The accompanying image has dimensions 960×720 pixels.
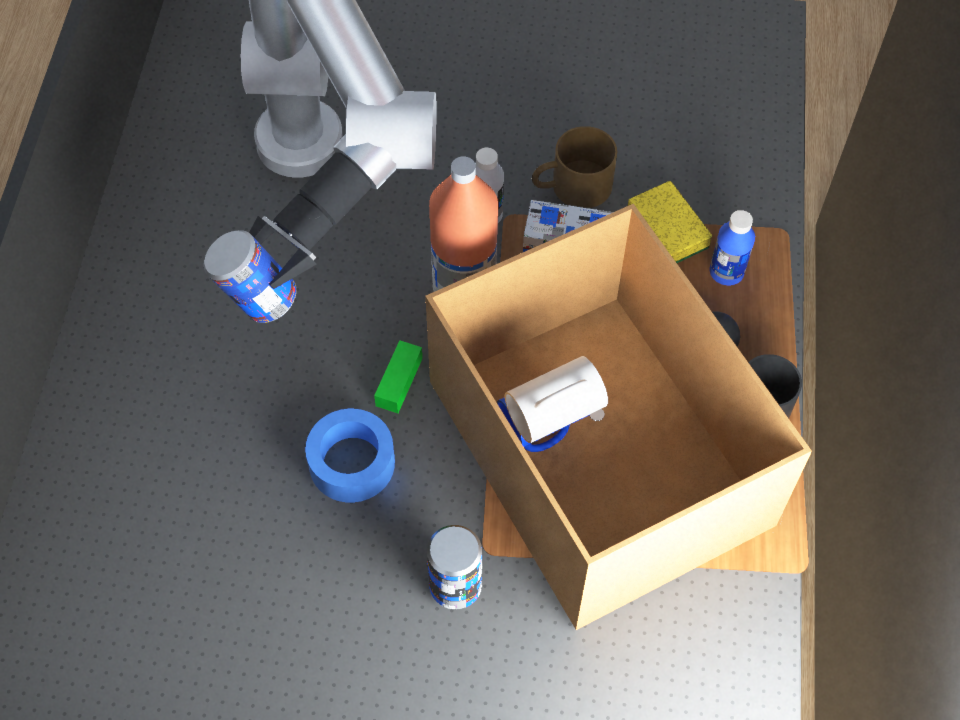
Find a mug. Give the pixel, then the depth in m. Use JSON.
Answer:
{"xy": [556, 399], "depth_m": 1.698}

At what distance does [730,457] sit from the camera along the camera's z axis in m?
1.858

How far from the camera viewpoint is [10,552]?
1.810m

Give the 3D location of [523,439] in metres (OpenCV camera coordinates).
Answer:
(0.056, 0.101, 1.801)

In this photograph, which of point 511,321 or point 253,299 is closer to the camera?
point 253,299

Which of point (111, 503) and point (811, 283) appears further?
point (811, 283)

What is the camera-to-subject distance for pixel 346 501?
6.050 ft

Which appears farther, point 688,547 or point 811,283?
point 811,283

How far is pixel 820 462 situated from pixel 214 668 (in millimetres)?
1229

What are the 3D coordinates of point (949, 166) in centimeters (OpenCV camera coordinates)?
(61.6, -25.4, 185.2)

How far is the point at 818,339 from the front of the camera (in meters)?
2.659

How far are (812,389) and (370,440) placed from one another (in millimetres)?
1078

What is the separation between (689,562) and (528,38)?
0.923m

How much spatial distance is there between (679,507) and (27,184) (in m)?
0.936

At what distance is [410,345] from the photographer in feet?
6.333

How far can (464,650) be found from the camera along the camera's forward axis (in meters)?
1.748

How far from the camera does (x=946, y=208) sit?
184.4cm

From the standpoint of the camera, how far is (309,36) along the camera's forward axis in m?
1.777
